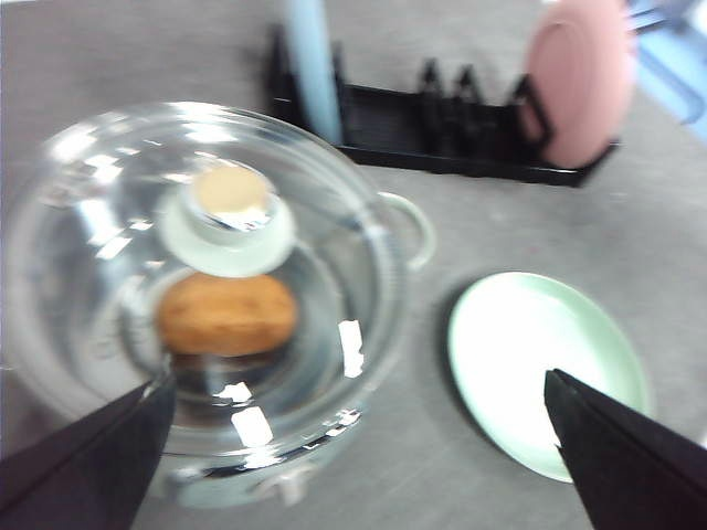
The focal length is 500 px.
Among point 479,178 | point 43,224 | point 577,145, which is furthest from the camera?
point 479,178

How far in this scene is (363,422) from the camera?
41.6 centimetres

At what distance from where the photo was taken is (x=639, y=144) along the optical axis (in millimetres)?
759

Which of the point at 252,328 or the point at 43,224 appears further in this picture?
the point at 252,328

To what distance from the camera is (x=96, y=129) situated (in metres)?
0.321

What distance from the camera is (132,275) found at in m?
0.384

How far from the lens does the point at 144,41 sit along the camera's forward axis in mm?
581

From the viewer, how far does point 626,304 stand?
0.572m

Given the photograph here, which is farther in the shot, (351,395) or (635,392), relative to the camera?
(635,392)

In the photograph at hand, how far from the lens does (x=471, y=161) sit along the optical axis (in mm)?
597

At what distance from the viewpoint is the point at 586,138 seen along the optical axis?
54.8 centimetres

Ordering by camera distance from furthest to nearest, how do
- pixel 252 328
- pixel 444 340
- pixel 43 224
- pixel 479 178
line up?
pixel 479 178
pixel 444 340
pixel 252 328
pixel 43 224

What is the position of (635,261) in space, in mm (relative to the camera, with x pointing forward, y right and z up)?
(615, 326, 4)

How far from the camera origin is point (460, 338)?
0.472 m

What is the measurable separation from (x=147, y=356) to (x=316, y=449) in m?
0.159

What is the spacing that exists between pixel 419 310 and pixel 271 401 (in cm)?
18.1

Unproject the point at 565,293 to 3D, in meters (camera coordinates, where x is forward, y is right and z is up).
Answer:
(0.528, 0.207, -0.030)

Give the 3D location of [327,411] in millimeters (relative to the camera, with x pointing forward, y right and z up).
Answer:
(284, -23, -83)

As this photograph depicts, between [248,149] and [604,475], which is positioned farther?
[248,149]

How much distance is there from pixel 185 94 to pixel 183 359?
1.065ft

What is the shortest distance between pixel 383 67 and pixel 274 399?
0.492 metres

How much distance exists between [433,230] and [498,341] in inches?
5.53

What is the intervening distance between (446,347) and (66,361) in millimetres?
315
